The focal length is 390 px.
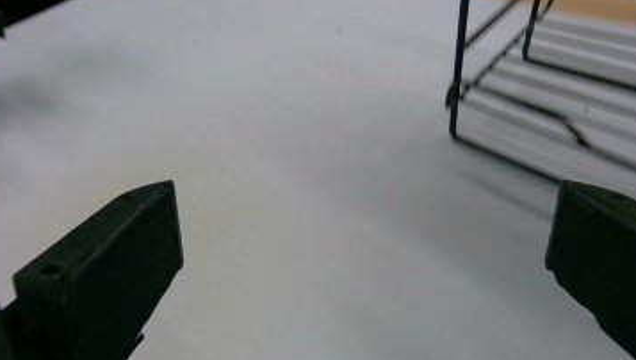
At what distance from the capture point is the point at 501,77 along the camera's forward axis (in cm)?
28.1

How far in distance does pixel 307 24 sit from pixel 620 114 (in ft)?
0.89

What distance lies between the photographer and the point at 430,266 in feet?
0.64

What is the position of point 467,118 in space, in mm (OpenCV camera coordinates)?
(102, -42, 259)

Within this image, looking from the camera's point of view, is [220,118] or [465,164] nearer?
[465,164]

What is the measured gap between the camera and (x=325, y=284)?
0.655ft

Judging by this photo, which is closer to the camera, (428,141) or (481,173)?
(481,173)

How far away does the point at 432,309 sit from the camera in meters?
0.18

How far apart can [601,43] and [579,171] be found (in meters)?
0.14

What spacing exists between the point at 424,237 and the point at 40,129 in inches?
12.96

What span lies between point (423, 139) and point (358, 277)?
106 millimetres

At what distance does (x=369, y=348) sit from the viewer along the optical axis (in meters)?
0.18

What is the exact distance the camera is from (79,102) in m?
0.35

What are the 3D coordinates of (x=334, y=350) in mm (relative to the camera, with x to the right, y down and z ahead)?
(7, 77, 178)

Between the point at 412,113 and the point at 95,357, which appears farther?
the point at 412,113

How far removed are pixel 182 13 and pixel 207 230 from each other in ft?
1.05

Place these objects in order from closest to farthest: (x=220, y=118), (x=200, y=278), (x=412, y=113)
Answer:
(x=200, y=278), (x=412, y=113), (x=220, y=118)

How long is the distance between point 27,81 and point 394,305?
424 millimetres

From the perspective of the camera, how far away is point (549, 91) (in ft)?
0.86

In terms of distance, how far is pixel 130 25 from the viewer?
44.1 cm

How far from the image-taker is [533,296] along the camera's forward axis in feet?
0.59

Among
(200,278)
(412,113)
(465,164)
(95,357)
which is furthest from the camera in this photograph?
(412,113)

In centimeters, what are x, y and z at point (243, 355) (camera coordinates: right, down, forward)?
(-3.5, 8.2, 18.4)
